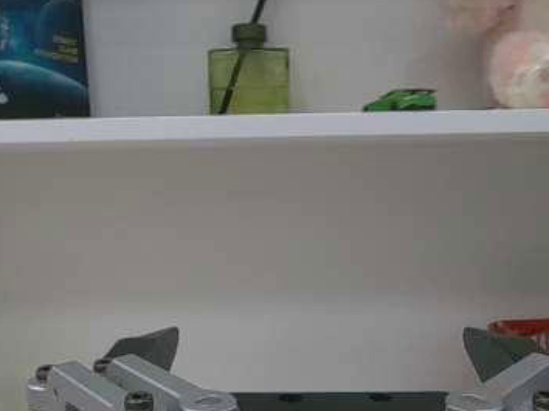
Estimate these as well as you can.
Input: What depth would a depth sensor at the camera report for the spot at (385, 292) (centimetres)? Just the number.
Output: 71.9
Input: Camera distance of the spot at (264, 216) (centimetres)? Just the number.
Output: 71.7
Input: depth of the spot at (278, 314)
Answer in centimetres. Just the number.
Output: 72.4
